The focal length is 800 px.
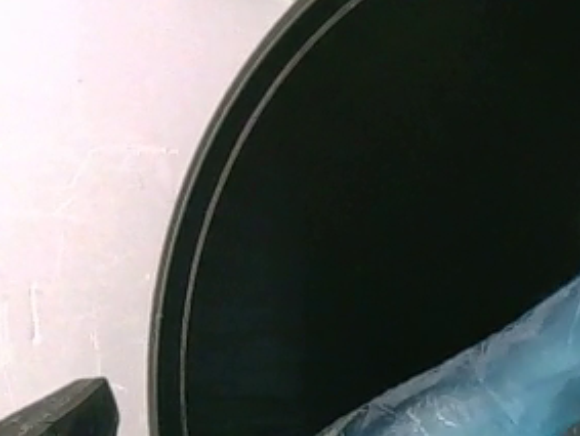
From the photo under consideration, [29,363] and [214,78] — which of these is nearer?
[29,363]

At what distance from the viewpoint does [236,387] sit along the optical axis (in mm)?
282

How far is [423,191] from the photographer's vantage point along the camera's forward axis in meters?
0.31

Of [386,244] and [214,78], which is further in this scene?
[214,78]

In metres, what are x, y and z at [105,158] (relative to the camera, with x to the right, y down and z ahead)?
(-0.098, -0.031, 0.438)

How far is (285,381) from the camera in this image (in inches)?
11.65

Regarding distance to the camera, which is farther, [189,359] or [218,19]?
[218,19]

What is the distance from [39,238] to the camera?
1.290 feet

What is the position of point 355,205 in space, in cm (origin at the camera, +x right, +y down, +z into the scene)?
(2.5, -0.4, 30.3)

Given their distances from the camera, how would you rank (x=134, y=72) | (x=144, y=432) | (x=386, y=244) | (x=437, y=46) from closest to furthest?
1. (x=437, y=46)
2. (x=386, y=244)
3. (x=144, y=432)
4. (x=134, y=72)

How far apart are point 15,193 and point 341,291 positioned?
0.573 feet

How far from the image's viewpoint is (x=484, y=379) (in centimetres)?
12.9

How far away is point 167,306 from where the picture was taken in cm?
27.2

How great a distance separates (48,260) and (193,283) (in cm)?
14.2

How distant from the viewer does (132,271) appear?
0.42m

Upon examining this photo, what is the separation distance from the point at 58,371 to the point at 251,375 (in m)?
0.13

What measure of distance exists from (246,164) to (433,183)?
0.262 ft

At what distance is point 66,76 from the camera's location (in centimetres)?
44.1

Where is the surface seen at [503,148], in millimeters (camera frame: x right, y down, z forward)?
(80, -26, 299)

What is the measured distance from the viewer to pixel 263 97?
10.31 inches

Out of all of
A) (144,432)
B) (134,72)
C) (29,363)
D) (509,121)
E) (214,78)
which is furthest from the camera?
(214,78)

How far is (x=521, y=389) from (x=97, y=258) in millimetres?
318

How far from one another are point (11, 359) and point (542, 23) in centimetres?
26.3
